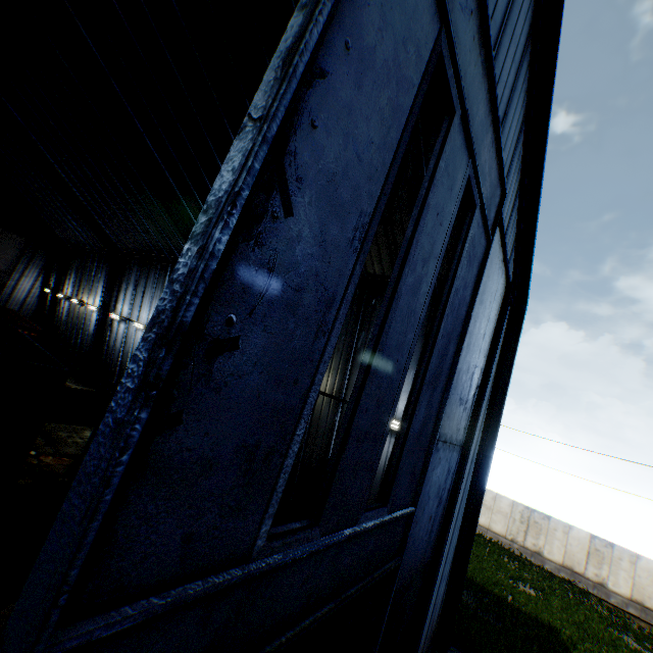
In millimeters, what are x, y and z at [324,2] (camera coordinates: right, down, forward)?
(-8, -1605, 1617)

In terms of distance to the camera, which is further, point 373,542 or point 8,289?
point 8,289

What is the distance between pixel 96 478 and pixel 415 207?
3.15m

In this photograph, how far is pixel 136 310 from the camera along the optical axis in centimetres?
2505

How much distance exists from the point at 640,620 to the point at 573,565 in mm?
3866

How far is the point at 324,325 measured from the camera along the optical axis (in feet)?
7.29

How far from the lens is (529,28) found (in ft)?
19.0

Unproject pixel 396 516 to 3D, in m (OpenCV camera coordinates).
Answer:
(0.87, 2.38, 4.08)

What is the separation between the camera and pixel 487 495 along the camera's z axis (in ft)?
89.5

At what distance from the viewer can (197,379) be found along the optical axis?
59.1 inches

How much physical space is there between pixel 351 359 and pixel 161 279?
16818 mm

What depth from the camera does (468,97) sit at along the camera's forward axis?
360 cm

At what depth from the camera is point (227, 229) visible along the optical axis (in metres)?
1.41

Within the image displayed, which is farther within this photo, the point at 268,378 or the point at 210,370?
the point at 268,378

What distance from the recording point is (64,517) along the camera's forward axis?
1.25 m

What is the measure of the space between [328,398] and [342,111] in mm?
13044

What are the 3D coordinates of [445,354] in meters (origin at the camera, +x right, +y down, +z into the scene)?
(1.72, 0.40, 4.71)

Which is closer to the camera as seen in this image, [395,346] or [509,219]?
[395,346]

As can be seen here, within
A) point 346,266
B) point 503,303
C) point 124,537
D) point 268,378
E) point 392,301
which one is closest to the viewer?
point 124,537

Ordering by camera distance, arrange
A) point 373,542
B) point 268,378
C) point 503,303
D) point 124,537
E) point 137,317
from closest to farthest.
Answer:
point 124,537 → point 268,378 → point 373,542 → point 503,303 → point 137,317

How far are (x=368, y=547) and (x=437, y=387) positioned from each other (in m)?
2.21

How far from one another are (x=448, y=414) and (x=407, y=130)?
5.09 m

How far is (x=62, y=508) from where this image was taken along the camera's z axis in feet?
4.21
